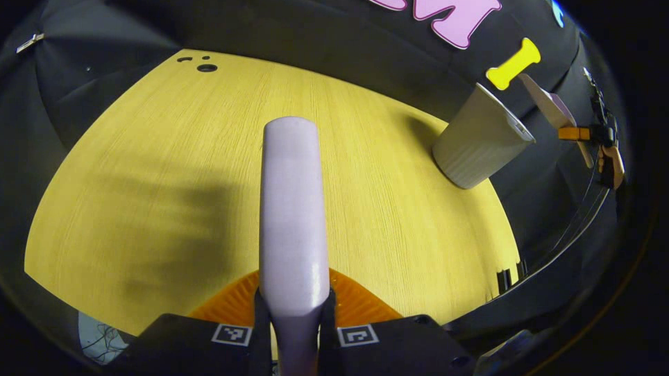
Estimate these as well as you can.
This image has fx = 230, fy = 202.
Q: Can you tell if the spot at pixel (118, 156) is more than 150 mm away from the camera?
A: yes
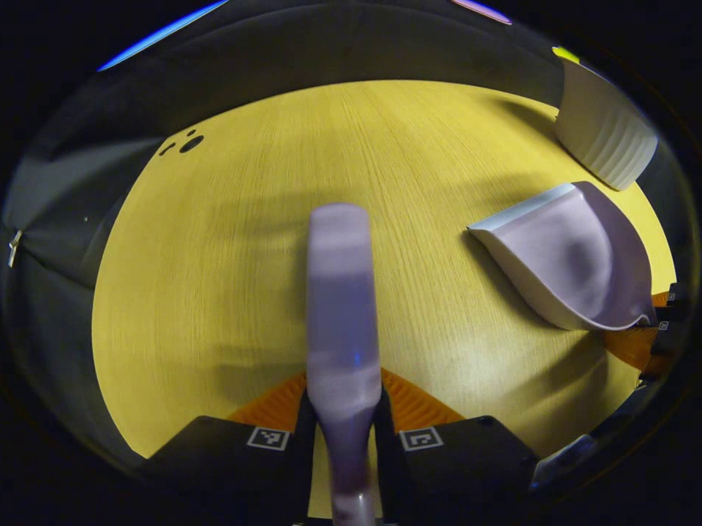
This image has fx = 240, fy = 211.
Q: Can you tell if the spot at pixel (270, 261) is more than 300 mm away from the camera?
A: no
